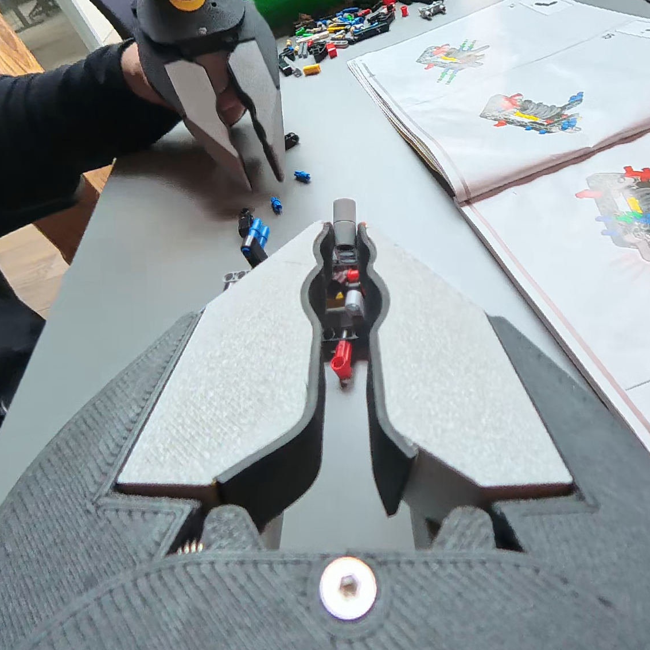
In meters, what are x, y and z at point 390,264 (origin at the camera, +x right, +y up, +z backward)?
(0.017, 0.016, -0.111)

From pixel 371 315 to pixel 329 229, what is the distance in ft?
0.099

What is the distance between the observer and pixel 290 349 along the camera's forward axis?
3.50 inches

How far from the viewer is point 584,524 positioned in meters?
0.062

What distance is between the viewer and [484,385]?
80 millimetres

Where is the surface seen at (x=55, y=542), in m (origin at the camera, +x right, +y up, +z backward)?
(-0.033, -0.026, -0.063)

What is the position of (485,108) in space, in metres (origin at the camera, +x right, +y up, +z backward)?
(0.112, 0.151, -0.297)

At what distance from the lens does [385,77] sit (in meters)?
0.381

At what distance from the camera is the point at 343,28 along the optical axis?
1.580 feet

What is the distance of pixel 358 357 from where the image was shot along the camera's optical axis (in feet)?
0.719

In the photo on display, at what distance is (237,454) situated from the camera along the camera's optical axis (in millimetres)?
71

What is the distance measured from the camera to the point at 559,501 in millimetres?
65

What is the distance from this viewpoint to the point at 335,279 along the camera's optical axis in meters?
0.213

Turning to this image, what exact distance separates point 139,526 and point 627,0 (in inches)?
18.99
